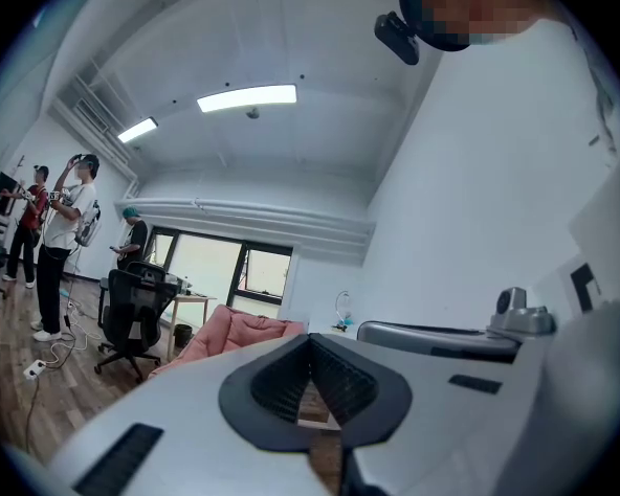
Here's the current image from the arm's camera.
**Question:** How far is the spot at (163, 199) away from the spot at (351, 142)? Answer in feet.
**Answer:** Roughly 10.4 ft

**Question:** Estimate depth: the spot at (351, 142). Answer in feet.
**Answer:** Roughly 6.8 ft

**Question:** Compare the spot at (249, 210) with the spot at (259, 193): which one is closer to the camera?
**Answer:** The spot at (249, 210)

**Question:** Depth ordering question: the spot at (182, 257) in front of the spot at (351, 147) relative to the camera? (yes/no)
**Answer:** No

